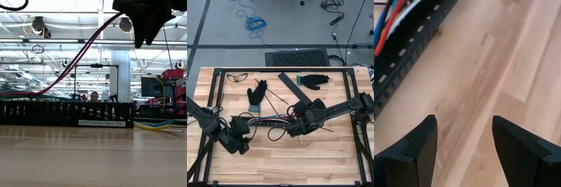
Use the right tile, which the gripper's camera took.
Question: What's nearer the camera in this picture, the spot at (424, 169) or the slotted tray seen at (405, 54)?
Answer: The spot at (424, 169), I think.

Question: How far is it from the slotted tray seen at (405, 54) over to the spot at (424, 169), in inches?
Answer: My estimate is 7.4 in.

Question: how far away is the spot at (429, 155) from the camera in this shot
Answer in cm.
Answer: Roughly 7.8 cm from the viewpoint.

